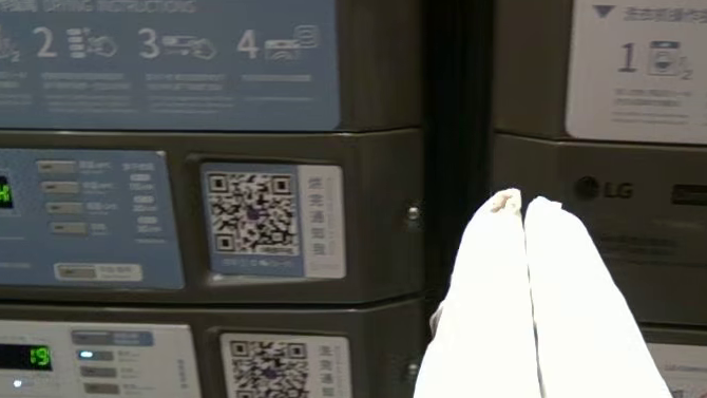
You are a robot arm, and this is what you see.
the point at (484, 67) distance from lens ... 48.5 centimetres.
the point at (579, 41) distance from lens ... 42.9 centimetres.
the point at (280, 152) distance from lens ... 49.5 centimetres.
the point at (702, 339) distance from lens ... 46.4 centimetres.
